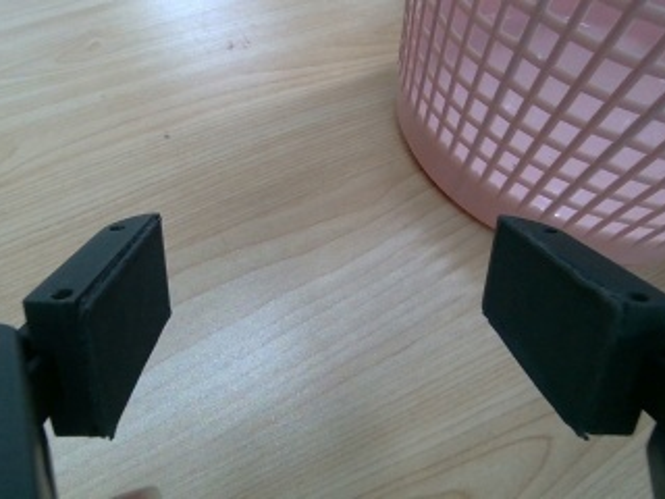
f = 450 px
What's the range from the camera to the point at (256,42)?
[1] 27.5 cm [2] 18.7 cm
[1]

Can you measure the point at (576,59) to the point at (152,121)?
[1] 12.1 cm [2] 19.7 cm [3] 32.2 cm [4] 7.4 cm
[2]

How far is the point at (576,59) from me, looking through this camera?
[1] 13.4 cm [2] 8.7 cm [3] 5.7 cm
[1]

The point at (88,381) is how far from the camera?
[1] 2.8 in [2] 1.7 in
[1]

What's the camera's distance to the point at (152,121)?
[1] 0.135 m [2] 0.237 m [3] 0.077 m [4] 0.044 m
[2]

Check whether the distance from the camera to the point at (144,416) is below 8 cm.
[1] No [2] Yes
[1]

